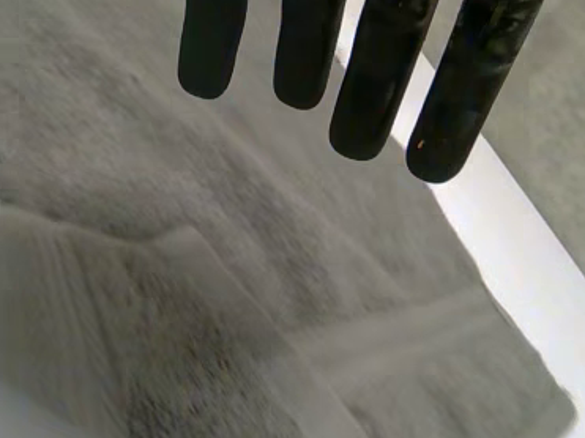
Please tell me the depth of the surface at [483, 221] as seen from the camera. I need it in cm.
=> It's roughly 52.6 centimetres from the lens.
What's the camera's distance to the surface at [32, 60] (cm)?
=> Approximately 24.0 centimetres.
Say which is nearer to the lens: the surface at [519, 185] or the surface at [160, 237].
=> The surface at [160, 237], I think.
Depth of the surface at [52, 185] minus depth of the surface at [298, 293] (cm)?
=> Depth difference is -6.3 centimetres.
